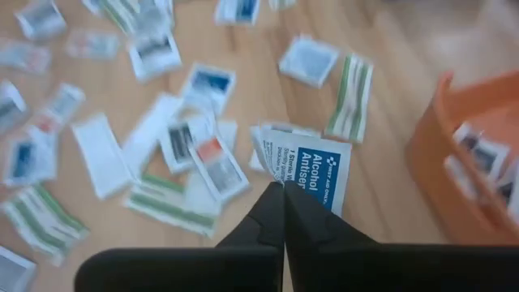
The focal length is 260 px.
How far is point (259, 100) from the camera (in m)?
0.26
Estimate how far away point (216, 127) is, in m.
0.25
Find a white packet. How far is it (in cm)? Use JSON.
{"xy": [309, 60], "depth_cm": 27.0}
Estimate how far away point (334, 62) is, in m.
0.27
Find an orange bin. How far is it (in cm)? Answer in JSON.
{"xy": [482, 105], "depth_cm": 21.5}
